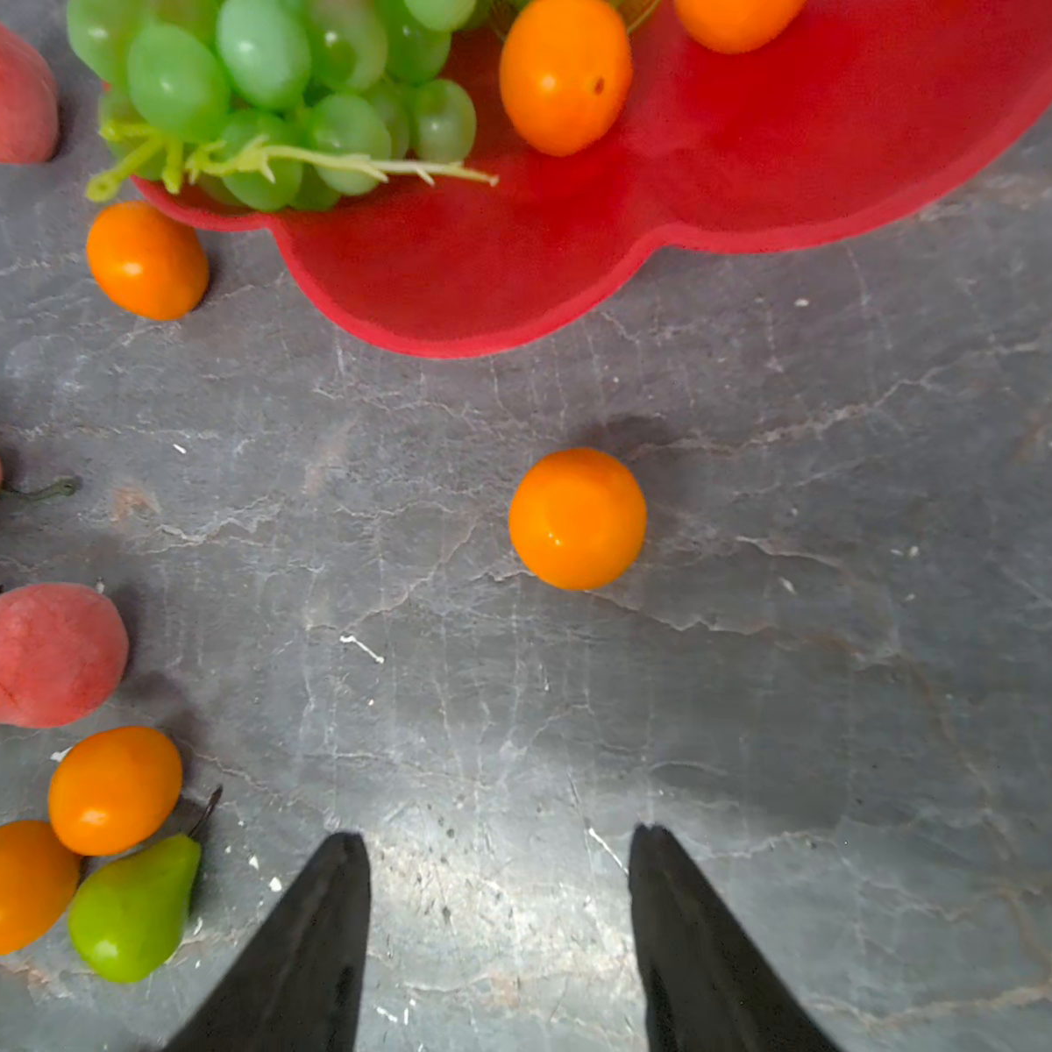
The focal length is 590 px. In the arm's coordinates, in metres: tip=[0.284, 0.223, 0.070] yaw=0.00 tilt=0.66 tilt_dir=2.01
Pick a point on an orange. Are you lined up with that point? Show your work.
Orange: pixel (577, 520)
Where the gripper would land if lowered vertically: (564, 757)
Offset right in the picture ≈ 0.009 m
Offset up in the picture ≈ 0.055 m
Picture right, in the arm's axes = (cos(yaw), sin(yaw)) = (cos(0.00), sin(0.00)) = (1.000, 0.000)
Picture up, in the arm's axes = (-sin(yaw), cos(yaw)) = (0.000, 1.000)
Move = offset right * picture right + offset up * picture up = 0.009 * (1.000, 0.000) + 0.055 * (0.000, 1.000) = (0.009, 0.055) m
Goal = tip + move = (0.284, 0.223) + (0.009, 0.055) = (0.293, 0.278) m
Distance to move = sqrt(0.009^2 + 0.055^2) = 0.056 m
Lined up (within 0.02 m)? 0.056 >= 0.02, so no
